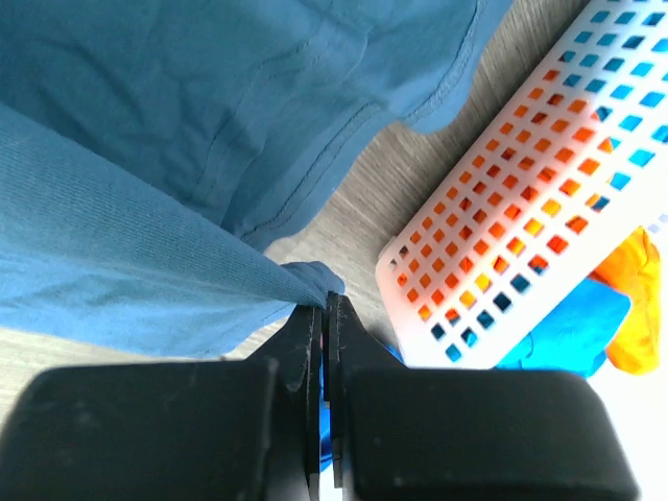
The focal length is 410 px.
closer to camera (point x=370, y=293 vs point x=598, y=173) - point x=598, y=173
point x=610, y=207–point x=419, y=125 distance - 8 cm
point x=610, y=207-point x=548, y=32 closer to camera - point x=610, y=207
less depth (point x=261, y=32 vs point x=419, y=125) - point x=261, y=32
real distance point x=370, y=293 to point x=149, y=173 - 17 cm
